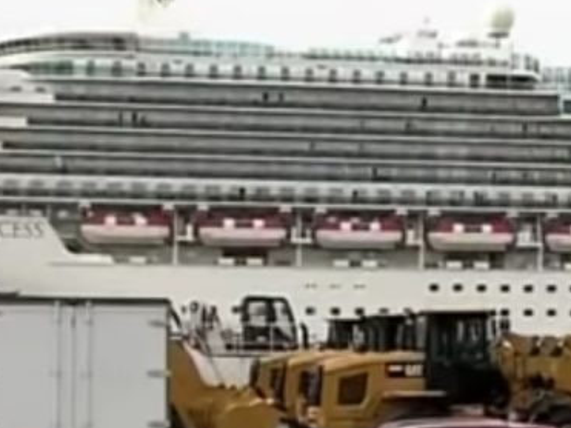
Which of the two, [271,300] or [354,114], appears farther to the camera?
[354,114]

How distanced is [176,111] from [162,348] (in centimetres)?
5574

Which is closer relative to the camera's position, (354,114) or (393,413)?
(393,413)

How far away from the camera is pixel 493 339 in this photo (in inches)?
1105

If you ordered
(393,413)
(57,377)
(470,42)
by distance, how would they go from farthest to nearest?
(470,42), (393,413), (57,377)

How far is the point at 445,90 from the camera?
74.7 m

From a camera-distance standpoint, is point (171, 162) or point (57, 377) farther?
point (171, 162)

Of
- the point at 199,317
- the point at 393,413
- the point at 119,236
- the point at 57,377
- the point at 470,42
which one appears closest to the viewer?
the point at 57,377

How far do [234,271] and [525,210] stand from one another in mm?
12091

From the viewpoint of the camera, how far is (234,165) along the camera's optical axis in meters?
70.6

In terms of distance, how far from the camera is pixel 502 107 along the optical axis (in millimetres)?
75342

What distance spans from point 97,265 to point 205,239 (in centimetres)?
413

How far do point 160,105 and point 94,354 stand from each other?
56.0m

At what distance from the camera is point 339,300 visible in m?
69.9

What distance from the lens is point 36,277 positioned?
220 feet

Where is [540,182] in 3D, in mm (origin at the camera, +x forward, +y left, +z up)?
(73942, -10123, 1251)

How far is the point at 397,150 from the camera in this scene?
2864 inches

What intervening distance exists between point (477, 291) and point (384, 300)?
13.4ft

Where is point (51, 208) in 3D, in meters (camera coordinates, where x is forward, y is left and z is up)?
(67.71, 8.52, 0.20)

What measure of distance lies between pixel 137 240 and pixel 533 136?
17348 millimetres

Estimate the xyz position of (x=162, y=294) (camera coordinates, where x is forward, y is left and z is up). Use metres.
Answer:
(67.28, 4.45, -2.92)

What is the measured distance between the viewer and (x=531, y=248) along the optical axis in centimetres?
7302

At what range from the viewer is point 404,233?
71.3 m
